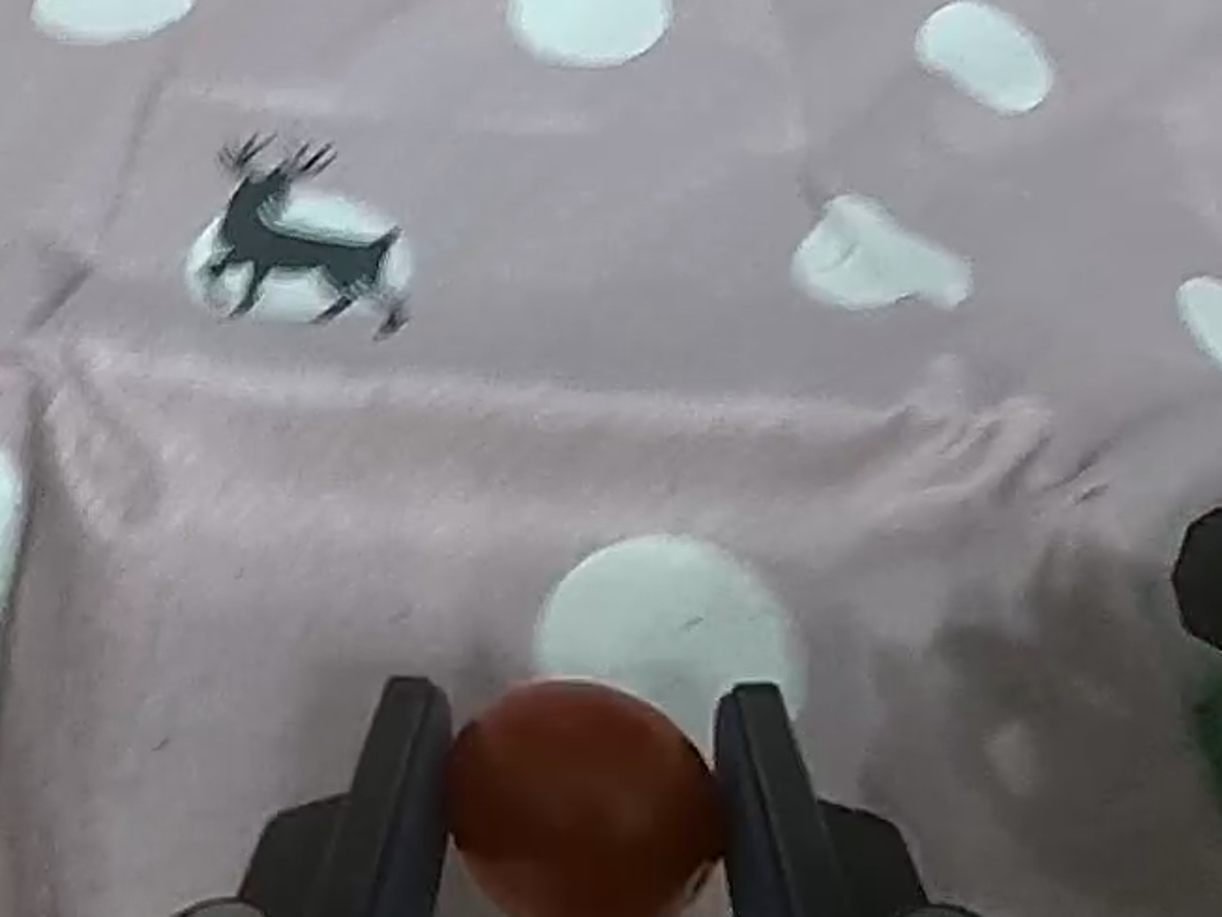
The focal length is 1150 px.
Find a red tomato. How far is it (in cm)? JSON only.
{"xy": [587, 812], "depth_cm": 10.8}
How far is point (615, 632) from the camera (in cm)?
28.3
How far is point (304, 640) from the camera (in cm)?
26.0
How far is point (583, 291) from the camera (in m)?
0.361
